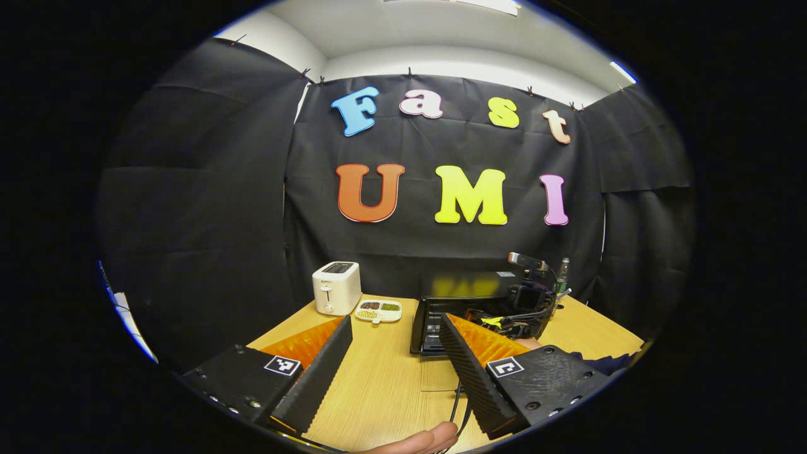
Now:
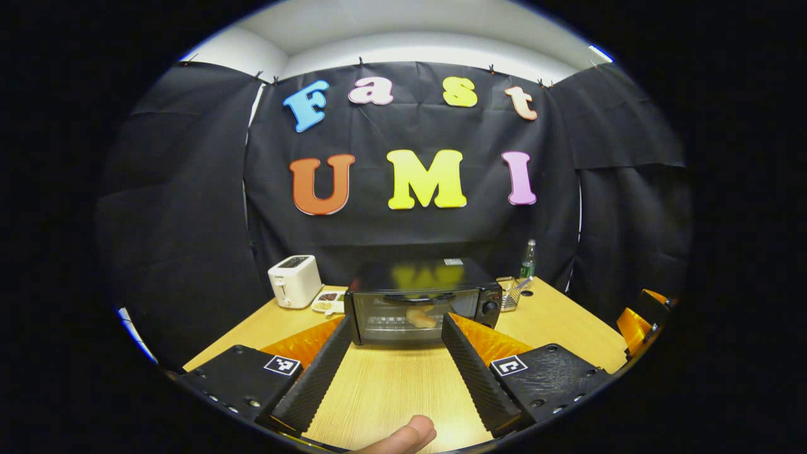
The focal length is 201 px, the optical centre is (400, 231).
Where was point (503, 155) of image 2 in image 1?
[541, 177]
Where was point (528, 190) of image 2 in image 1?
[561, 211]
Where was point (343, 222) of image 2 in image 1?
[386, 231]
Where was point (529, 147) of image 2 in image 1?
[563, 171]
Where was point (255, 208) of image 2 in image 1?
[294, 208]
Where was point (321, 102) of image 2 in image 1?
[371, 108]
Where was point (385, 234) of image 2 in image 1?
[430, 246]
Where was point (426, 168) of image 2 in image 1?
[472, 184]
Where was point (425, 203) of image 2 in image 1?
[469, 219]
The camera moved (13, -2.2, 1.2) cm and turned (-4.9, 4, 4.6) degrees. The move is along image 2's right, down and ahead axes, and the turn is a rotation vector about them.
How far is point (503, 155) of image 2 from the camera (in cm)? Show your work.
Match in image 1: (541, 177)
Lens distortion: too large to triangulate
Depth ≈ 79.3 cm
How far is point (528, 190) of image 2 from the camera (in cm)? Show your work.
Match in image 1: (561, 211)
Lens distortion: too large to triangulate
Depth ≈ 80.3 cm
